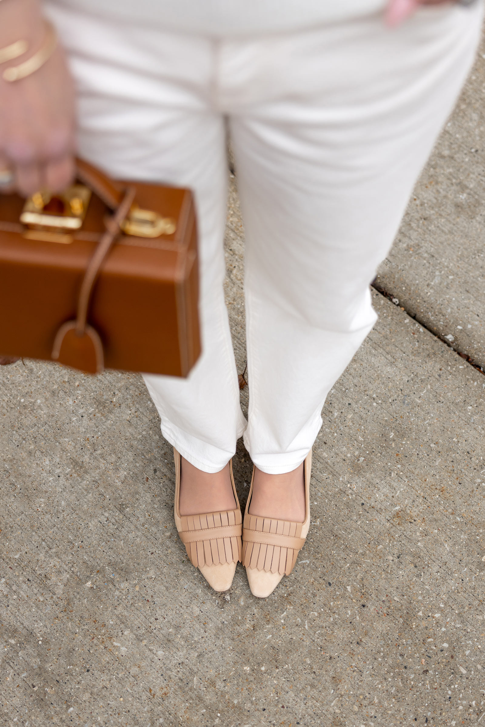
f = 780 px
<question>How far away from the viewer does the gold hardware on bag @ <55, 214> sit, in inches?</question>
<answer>22.6 inches</answer>
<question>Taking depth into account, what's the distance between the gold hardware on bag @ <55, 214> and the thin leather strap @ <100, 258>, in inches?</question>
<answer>2.1 inches</answer>
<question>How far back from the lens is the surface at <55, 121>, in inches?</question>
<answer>20.7 inches</answer>
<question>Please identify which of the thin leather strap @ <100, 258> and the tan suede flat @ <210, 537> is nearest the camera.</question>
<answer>the thin leather strap</answer>
